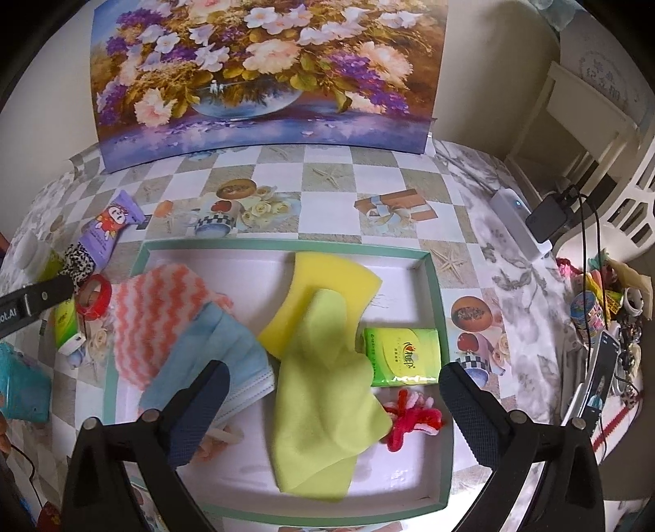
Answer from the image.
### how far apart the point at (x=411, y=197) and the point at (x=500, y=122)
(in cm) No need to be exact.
33

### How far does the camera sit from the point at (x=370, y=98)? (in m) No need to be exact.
0.28

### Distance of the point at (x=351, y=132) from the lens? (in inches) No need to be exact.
13

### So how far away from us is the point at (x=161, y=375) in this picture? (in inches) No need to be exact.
5

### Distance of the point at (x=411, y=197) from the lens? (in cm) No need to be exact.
29

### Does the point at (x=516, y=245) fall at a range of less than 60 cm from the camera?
yes

